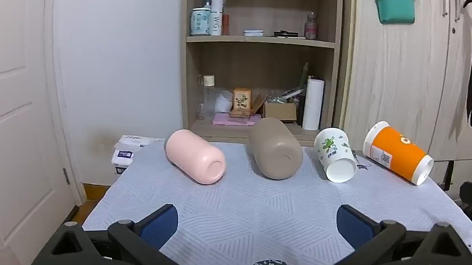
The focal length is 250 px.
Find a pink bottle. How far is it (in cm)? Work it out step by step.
Location: (193, 154)
Edge pixels: (184, 172), (206, 141)
Span in the image = sqrt((206 - 184)**2 + (172 - 141)**2) = 38 px
Physical span ~ 5.8 cm
Depth = focal length * physical span / span in the image = 250 * 5.8 / 38 = 38.2 cm
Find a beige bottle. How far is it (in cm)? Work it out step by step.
Location: (276, 149)
Edge pixels: (254, 157), (295, 138)
Span in the image = sqrt((295 - 254)**2 + (157 - 138)**2) = 45 px
Physical span ~ 7.1 cm
Depth = focal length * physical span / span in the image = 250 * 7.1 / 45 = 39.4 cm
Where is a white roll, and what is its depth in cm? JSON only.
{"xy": [315, 86], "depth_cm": 80.8}
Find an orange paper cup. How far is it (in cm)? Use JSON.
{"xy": [389, 148], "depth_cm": 42.4}
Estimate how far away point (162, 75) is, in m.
1.062
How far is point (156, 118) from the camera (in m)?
1.147
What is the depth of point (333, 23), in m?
0.692
